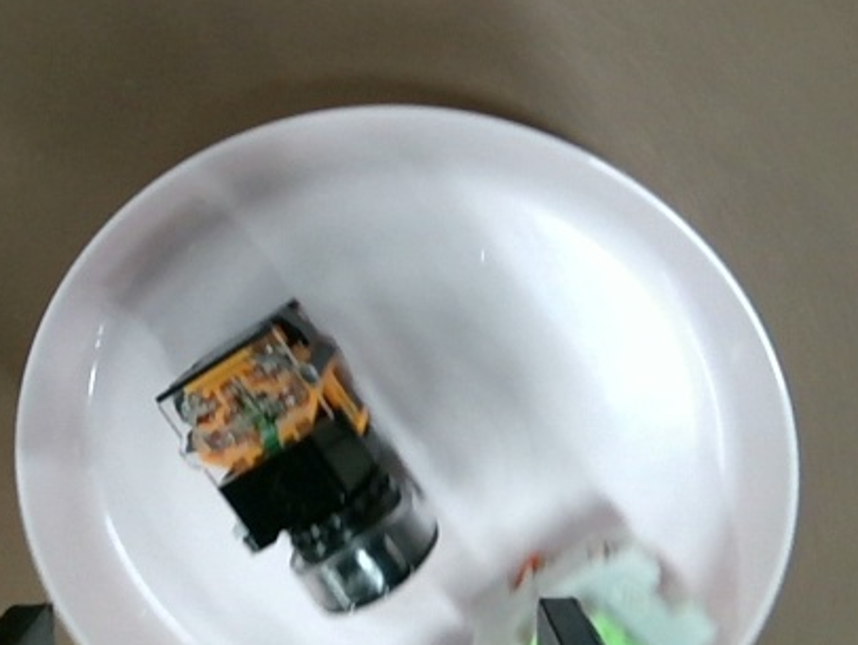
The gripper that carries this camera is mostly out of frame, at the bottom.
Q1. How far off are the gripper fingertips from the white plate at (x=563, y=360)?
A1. About 8.4 centimetres.

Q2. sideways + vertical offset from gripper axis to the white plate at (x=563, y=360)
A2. 6.2 centimetres to the right and 4.6 centimetres up.

